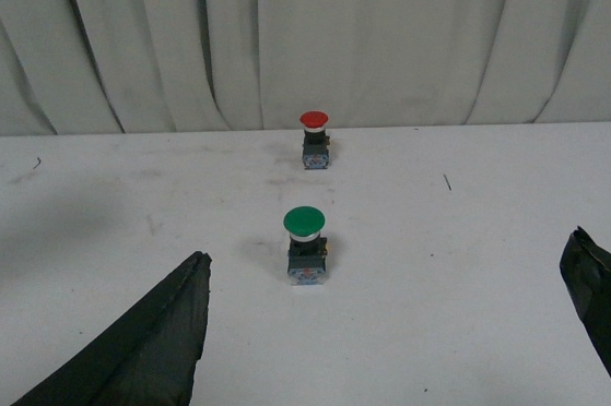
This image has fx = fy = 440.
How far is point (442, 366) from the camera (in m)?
0.357
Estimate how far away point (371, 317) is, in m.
0.399
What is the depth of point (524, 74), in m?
0.656
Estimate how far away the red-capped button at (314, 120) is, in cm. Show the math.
True size ≈ 3.6 cm
Endpoints: (300, 120), (327, 120)
Size in the image = 327 − 300 = 27 px
Distance from the camera = focal length × true size / size in the image = 440 × 3.6 / 27 = 58.7 cm
